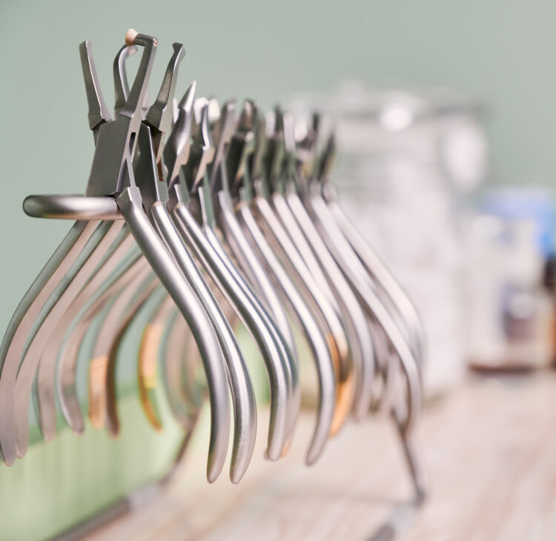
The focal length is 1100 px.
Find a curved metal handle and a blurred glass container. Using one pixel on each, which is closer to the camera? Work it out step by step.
Curved metal handle: pixel (193, 320), depth ≈ 33.7 cm
Blurred glass container: pixel (413, 199), depth ≈ 60.2 cm
Comparison: 33.7 < 60.2
Closer: curved metal handle
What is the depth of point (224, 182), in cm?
40.2
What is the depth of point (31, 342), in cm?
35.5
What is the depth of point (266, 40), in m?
0.587
